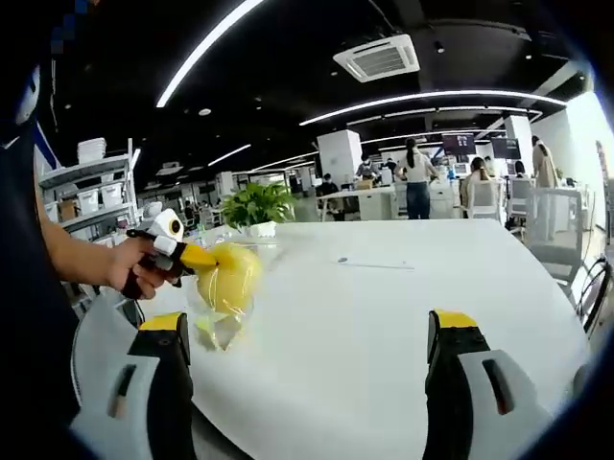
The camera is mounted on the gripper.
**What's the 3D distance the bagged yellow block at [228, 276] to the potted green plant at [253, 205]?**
2.2 feet

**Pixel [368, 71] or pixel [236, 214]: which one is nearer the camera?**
pixel [236, 214]

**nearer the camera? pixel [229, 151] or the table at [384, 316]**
the table at [384, 316]

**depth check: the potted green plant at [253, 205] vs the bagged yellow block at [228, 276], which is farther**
the potted green plant

